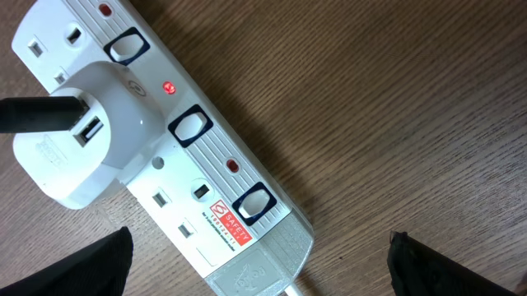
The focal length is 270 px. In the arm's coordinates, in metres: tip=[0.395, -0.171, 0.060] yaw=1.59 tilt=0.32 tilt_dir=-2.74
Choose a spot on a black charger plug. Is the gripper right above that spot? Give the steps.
Black charger plug: at (37, 115)
Going straight down, the gripper lands at: (272, 200)
Offset right in the image ≈ -0.076 m
Offset up in the image ≈ 0.045 m
Image right, in the arm's axes = (cos(yaw), sin(yaw)) = (cos(1.59), sin(1.59)) = (-0.019, 1.000)
Image up, in the arm's axes = (-sin(yaw), cos(yaw)) = (-1.000, -0.019)
Move = offset right × image right + offset up × image up = -0.076 × (-0.019, 1.000) + 0.045 × (-1.000, -0.019) = (-0.044, -0.077) m
New position = tip + move = (0.395, -0.171) + (-0.044, -0.077) = (0.351, -0.248) m
Length of the move = √((-0.044)² + (-0.077)²) = 0.089 m
Lined up (within 0.02 m)? 0.089 ≥ 0.02, so no
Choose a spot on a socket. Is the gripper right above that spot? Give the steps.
Socket: at (206, 197)
Going straight down, the gripper lands at: (272, 200)
Offset right in the image ≈ -0.036 m
Offset up in the image ≈ 0.001 m
Image right, in the arm's axes = (cos(yaw), sin(yaw)) = (cos(1.59), sin(1.59)) = (-0.019, 1.000)
Image up, in the arm's axes = (-sin(yaw), cos(yaw)) = (-1.000, -0.019)
Move = offset right × image right + offset up × image up = -0.036 × (-0.019, 1.000) + 0.001 × (-1.000, -0.019) = (0.000, -0.036) m
New position = tip + move = (0.395, -0.171) + (0.000, -0.036) = (0.395, -0.207) m
Length of the move = √(0.000² + (-0.036)²) = 0.036 m
Lined up (within 0.02 m)? 0.036 ≥ 0.02, so no
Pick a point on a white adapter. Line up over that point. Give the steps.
White adapter: at (78, 141)
Going straight down, the gripper lands at: (272, 200)
Offset right in the image ≈ -0.080 m
Offset up in the image ≈ 0.035 m
Image right, in the arm's axes = (cos(yaw), sin(yaw)) = (cos(1.59), sin(1.59)) = (-0.019, 1.000)
Image up, in the arm's axes = (-sin(yaw), cos(yaw)) = (-1.000, -0.019)
Move = offset right × image right + offset up × image up = -0.080 × (-0.019, 1.000) + 0.035 × (-1.000, -0.019) = (-0.033, -0.081) m
New position = tip + move = (0.395, -0.171) + (-0.033, -0.081) = (0.362, -0.252) m
Length of the move = √((-0.033)² + (-0.081)²) = 0.087 m
Already lined up (within 0.02 m)? 0.087 ≥ 0.02, so no
